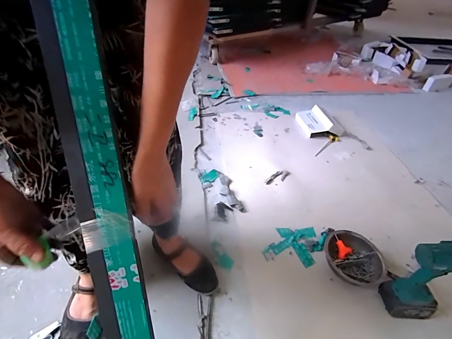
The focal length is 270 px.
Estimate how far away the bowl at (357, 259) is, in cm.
83.5
